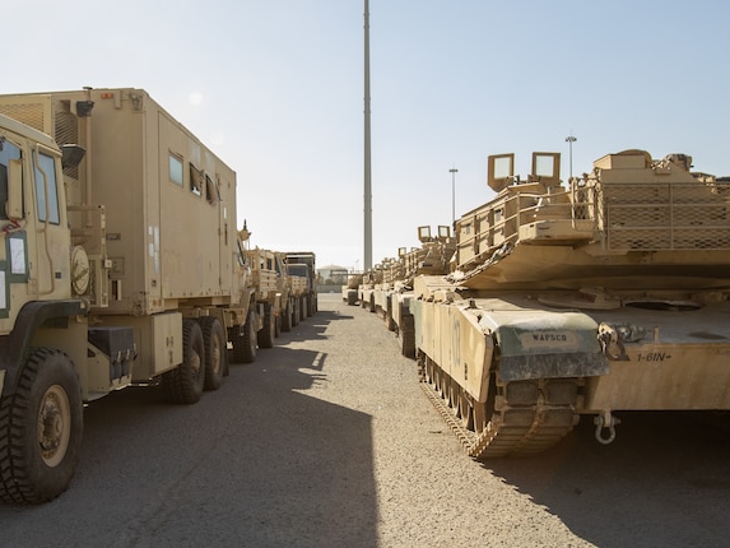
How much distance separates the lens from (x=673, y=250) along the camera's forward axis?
19.5ft

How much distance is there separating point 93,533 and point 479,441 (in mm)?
2963

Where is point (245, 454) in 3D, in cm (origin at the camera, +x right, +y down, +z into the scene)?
(-108, 162, 691)

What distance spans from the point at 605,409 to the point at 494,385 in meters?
0.81

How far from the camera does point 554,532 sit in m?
4.96

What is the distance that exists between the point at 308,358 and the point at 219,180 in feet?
15.8

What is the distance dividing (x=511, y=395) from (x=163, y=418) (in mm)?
4716

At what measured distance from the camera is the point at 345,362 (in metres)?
14.2

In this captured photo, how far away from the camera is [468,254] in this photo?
801cm

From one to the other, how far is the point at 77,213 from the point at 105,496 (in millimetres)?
2675

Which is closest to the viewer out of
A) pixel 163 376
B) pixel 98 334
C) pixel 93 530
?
pixel 93 530

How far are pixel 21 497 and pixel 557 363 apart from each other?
3.72m

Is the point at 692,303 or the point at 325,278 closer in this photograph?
the point at 692,303

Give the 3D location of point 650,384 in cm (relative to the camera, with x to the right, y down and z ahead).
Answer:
(197, 77, 549)

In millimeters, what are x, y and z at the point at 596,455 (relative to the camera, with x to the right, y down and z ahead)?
(2006, 1582, 6872)

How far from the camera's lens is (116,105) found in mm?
7456

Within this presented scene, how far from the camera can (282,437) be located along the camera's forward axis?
25.0 ft

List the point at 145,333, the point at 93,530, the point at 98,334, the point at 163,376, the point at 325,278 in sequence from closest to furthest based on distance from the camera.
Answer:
the point at 93,530
the point at 98,334
the point at 145,333
the point at 163,376
the point at 325,278

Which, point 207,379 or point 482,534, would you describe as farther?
point 207,379

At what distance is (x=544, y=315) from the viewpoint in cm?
574

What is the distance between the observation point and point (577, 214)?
20.0 feet

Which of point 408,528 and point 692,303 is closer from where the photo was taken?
point 408,528

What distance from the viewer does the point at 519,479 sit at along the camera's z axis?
6.18m
